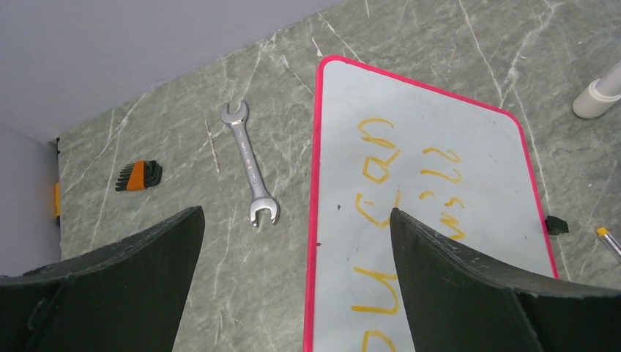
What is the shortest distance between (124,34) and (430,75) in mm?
474

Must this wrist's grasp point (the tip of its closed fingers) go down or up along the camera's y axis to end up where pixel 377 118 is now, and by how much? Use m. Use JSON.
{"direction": "up", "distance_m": 0.077}

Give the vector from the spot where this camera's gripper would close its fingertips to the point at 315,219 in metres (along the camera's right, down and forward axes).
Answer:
(0.011, 0.016, 0.104)

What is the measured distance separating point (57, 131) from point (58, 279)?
679 millimetres

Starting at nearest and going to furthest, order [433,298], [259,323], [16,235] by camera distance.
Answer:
[433,298] < [259,323] < [16,235]

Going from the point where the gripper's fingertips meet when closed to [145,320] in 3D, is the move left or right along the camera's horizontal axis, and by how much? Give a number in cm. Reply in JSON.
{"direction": "left", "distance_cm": 4.5}

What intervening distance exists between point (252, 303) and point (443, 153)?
29.5 cm

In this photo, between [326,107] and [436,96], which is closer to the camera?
[326,107]

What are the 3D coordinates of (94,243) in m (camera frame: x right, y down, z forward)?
(-0.335, 0.102, 0.487)

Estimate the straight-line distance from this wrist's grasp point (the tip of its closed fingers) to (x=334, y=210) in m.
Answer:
0.116

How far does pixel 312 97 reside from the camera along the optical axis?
50.4 cm

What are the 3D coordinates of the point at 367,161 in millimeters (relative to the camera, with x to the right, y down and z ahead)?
(53, -15, 292)

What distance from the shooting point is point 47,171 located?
0.580 m

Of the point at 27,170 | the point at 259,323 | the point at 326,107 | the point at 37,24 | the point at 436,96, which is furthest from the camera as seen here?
the point at 27,170

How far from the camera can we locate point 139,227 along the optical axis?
0.481 meters

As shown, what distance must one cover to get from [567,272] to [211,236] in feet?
1.452

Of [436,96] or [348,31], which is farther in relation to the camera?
[348,31]

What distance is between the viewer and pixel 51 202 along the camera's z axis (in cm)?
55.8

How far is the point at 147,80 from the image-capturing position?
0.566 m

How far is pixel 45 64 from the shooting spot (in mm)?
479

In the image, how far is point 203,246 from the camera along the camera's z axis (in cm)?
44.9

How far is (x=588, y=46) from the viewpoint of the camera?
0.443 m

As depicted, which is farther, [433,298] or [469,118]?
[469,118]

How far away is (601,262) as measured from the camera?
13.68 inches

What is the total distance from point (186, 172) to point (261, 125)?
0.458ft

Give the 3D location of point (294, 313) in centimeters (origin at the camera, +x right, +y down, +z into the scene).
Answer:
(-1.9, 16.8, 39.2)

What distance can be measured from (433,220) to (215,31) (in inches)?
18.24
